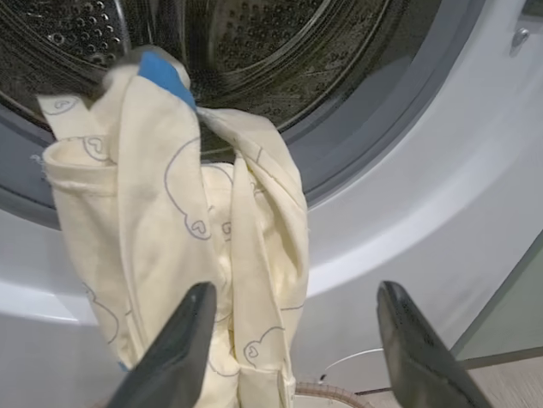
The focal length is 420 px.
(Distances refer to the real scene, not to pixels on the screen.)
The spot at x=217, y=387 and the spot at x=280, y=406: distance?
It comes to 5.0 cm.
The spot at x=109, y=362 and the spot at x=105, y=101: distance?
It comes to 22.2 cm.
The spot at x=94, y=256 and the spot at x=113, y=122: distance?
It comes to 9.5 cm.
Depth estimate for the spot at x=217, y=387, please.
Roughly 31.2 cm from the viewpoint.
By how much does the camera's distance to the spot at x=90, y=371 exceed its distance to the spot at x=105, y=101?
by 7.4 cm
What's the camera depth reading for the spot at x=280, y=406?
The camera is 31.0 cm from the spot at x=280, y=406.
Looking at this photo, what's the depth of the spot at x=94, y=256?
Approximately 27.0 cm.
